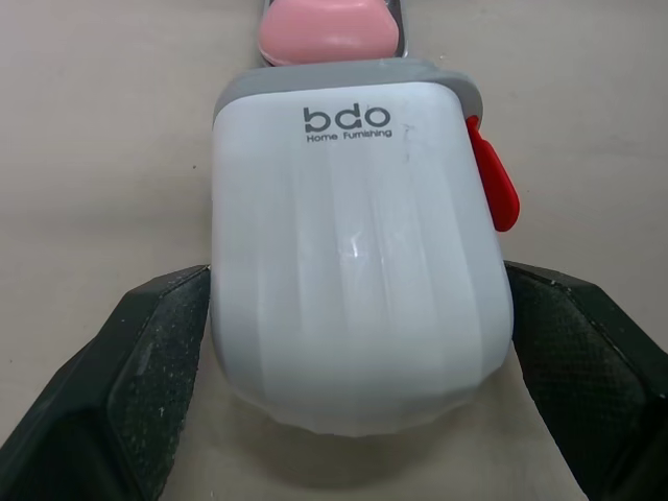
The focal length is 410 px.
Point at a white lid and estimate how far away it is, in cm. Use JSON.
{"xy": [355, 261], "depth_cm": 7.9}
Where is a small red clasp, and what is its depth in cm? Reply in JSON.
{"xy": [494, 182], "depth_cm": 10.4}
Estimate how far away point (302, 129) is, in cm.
9.4
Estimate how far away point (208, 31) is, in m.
0.173
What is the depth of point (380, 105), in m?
0.095
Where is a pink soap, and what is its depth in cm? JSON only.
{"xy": [329, 28], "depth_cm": 13.1}
